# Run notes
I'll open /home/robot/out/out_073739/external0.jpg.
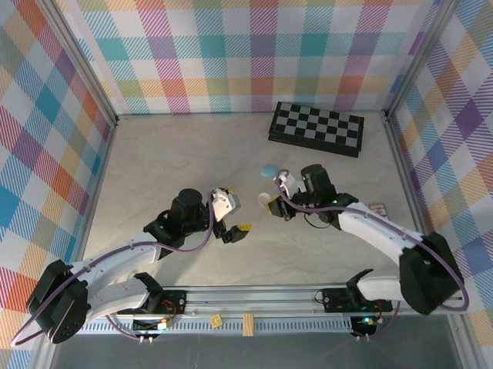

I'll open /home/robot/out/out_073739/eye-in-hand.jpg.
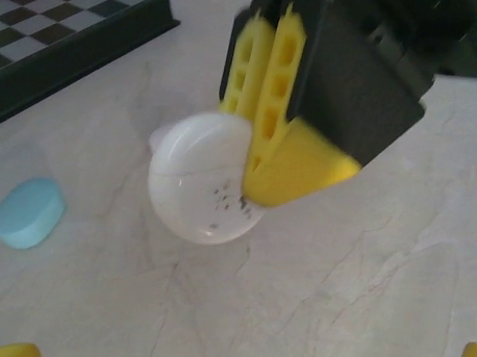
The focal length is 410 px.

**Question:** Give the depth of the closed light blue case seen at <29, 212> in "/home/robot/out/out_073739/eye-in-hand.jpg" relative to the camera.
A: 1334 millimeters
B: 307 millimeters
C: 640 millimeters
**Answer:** B: 307 millimeters

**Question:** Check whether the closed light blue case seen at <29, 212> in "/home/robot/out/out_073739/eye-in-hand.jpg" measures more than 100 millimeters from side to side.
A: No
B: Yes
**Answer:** A: No

